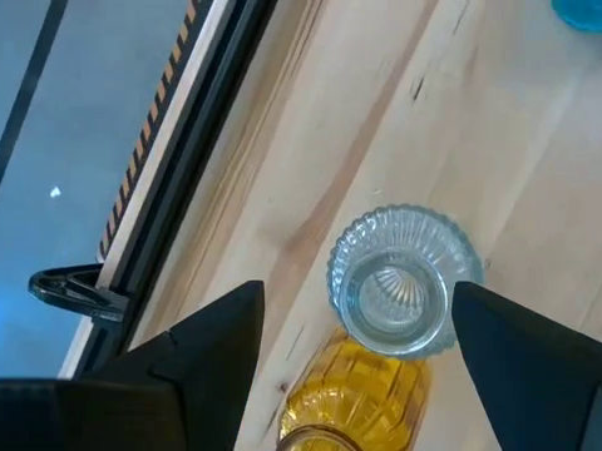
> Suppose the small amber vase at (x=356, y=400) stays put and the blue vase at (x=588, y=18) is blown away from it. Would the blue vase at (x=588, y=18) drift to the right in the photo?
[1] no [2] yes
[2] yes
> If a sideways scanning beam hits the blue vase at (x=588, y=18) after the small amber vase at (x=356, y=400), is it travelling toward the left or right?
[1] right [2] left
[1] right
